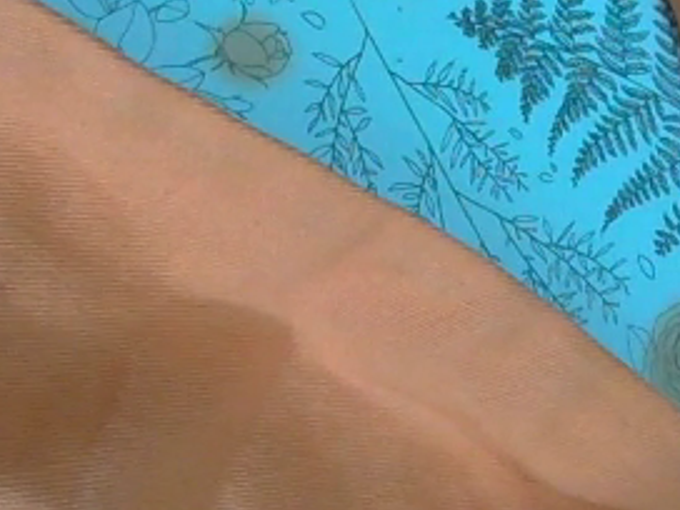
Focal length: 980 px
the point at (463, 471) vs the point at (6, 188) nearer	point at (6, 188)
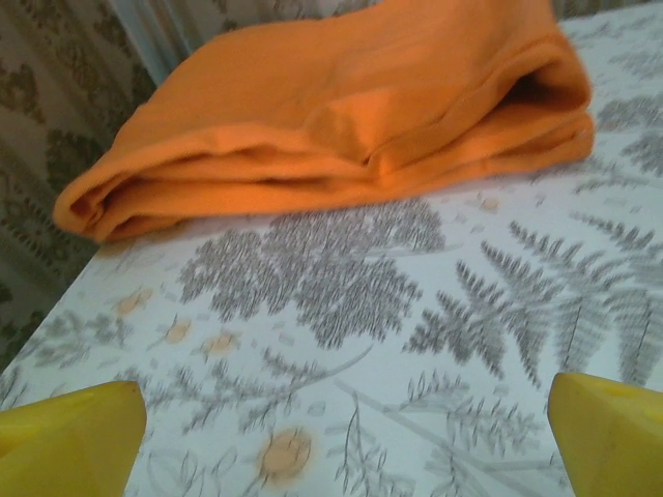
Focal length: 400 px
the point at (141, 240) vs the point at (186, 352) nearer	point at (186, 352)
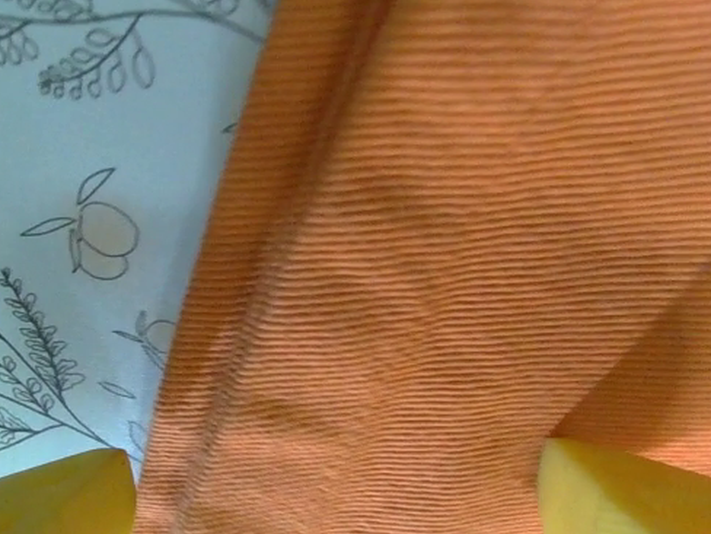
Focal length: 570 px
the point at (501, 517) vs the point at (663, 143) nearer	point at (663, 143)
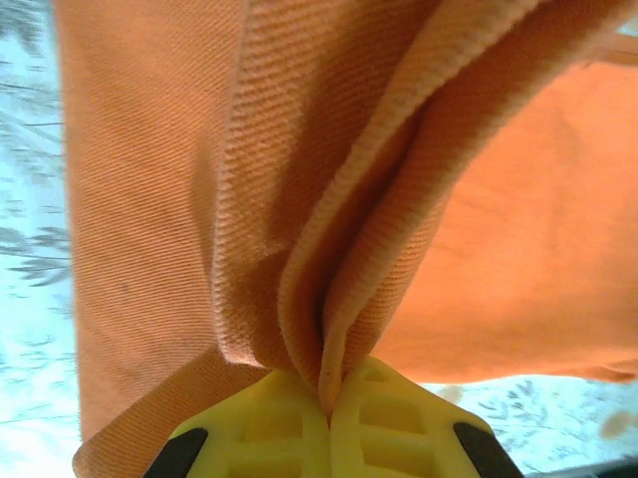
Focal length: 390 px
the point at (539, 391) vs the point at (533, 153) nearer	point at (533, 153)
